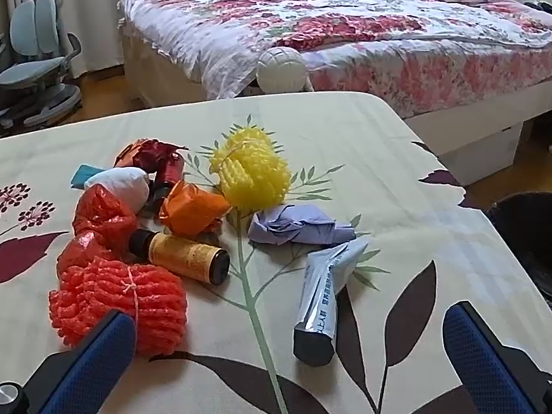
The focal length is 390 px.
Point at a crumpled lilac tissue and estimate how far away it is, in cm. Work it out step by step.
Pixel: (298, 227)
Edge pixels: (250, 222), (352, 226)
Size in the image = √((352 - 250)² + (226 - 222)²) = 102 px
Real size ≈ 7.2 cm
Distance = focal length · real size / size in the image = 390 · 7.2 / 102 = 27.5 cm
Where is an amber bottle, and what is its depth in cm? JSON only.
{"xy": [184, 256], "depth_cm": 24.2}
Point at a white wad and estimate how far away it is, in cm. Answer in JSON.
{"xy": [121, 186], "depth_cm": 28.4}
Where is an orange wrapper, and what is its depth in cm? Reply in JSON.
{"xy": [194, 208], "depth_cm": 24.7}
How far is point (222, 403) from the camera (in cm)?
18.3
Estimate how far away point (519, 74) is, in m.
1.196
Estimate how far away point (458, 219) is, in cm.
30.7
